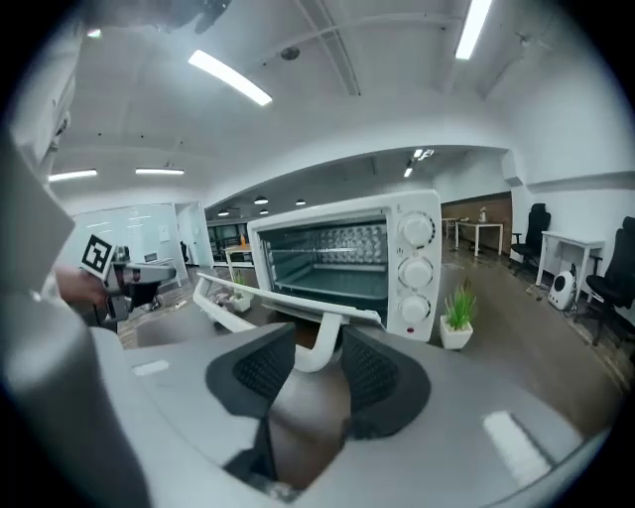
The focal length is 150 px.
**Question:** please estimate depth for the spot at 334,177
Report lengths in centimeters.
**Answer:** 412.3

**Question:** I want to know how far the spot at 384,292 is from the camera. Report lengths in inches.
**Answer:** 11.8

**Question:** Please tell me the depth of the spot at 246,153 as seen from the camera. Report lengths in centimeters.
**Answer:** 279.6

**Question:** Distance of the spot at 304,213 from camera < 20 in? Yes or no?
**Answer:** Yes.

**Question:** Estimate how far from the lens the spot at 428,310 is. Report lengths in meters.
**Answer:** 0.199

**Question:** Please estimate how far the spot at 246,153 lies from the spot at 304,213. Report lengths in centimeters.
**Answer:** 365.4

